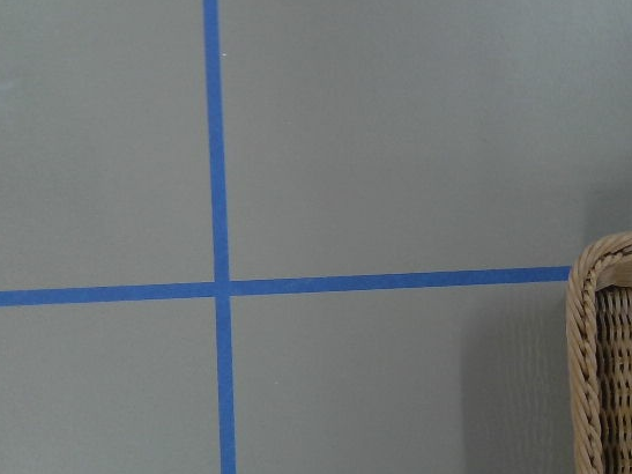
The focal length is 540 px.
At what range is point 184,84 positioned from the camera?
0.375 m

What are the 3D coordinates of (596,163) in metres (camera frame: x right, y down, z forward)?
(0.200, -0.052, 0.379)

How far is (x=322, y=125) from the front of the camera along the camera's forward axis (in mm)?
376

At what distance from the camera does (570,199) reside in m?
0.378

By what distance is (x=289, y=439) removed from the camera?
368 millimetres

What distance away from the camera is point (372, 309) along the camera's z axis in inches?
14.65

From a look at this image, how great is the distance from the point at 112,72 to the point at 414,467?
34.4cm

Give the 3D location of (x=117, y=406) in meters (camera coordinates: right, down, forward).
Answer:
(-0.135, 0.115, 0.366)

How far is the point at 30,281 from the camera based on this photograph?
368mm

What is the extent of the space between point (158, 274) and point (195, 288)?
0.027 m

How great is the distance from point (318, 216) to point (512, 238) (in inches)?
5.40

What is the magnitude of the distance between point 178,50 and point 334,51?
11.0 cm

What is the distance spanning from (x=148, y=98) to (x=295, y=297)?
17.2 cm

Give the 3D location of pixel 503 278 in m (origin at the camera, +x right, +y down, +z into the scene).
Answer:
(0.131, 0.029, 0.374)

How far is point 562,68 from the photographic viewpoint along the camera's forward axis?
0.381 meters

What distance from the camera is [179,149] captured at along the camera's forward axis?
37.4 cm

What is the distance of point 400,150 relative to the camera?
377mm

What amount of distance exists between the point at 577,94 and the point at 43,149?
378 millimetres
